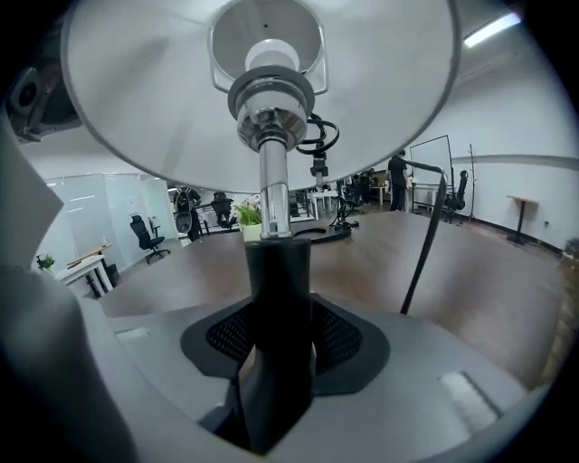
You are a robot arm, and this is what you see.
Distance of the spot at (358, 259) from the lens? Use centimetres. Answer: 28.2 centimetres
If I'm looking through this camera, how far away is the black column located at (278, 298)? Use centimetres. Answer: 7.7 centimetres
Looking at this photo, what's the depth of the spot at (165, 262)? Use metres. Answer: 0.415 metres
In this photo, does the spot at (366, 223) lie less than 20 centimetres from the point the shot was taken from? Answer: No
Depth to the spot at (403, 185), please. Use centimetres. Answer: 258.9 centimetres
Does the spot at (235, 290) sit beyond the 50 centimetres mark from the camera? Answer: No
